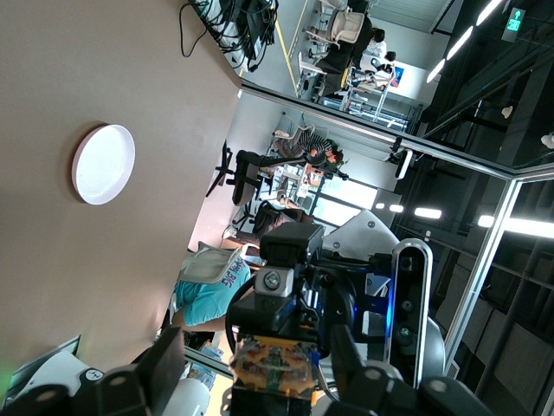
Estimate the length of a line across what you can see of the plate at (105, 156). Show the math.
True size ≈ 18.6 cm
Opposite edges: (88, 203), (117, 125)
Apparent size = √((117 - 88)² + (203 - 125)²) = 83 px
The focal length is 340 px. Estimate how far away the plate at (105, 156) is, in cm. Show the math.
Distance from the camera = focal length × true size / apparent size = 340 × 18.6 / 83 = 76.2 cm
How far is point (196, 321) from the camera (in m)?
1.728
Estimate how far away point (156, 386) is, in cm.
12.2
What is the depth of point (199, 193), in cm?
141.9
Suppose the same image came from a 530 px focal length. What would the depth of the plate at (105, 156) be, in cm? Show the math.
Distance from the camera = focal length × true size / apparent size = 530 × 18.6 / 83 = 118.8 cm
